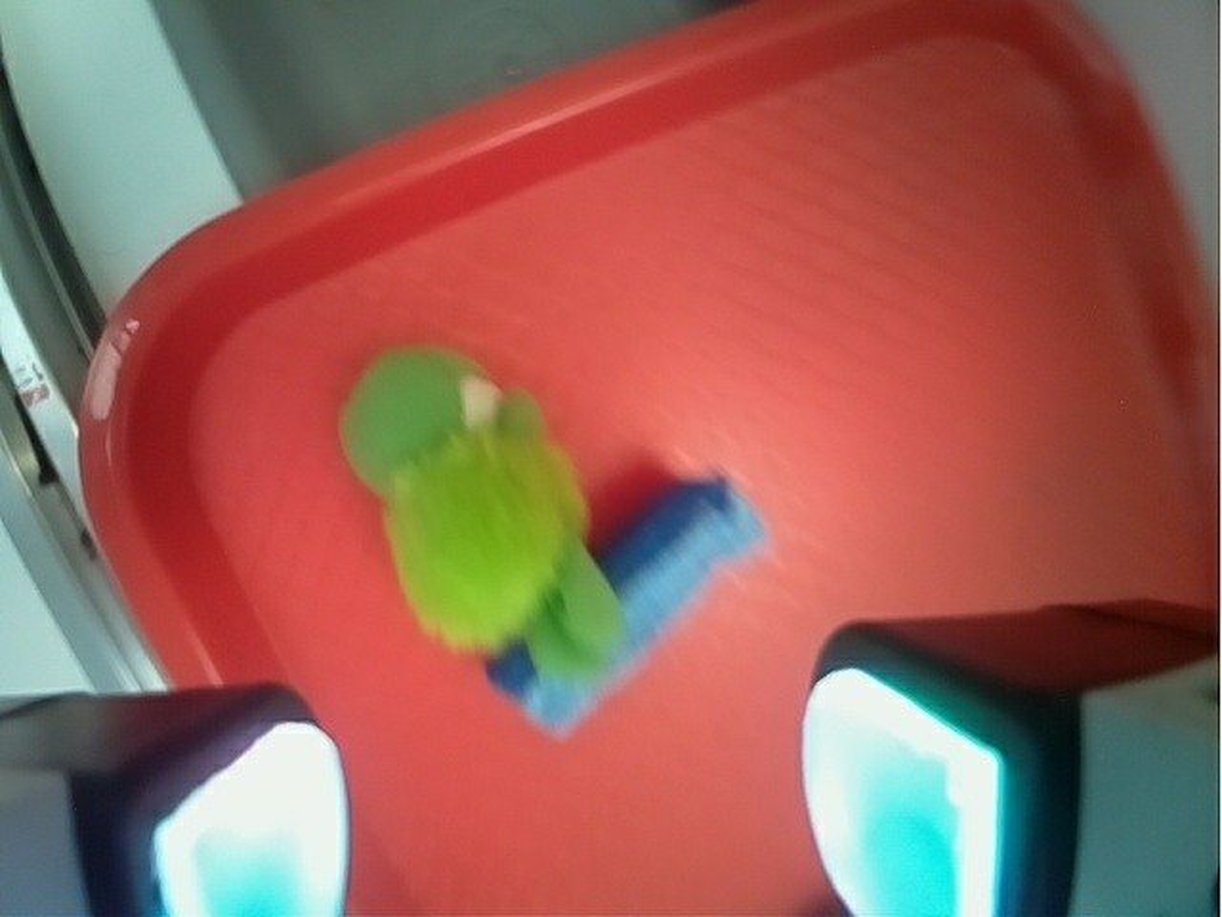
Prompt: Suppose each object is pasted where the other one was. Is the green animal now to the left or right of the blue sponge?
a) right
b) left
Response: a

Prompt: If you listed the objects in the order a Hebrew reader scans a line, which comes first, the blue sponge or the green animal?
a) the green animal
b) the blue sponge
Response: b

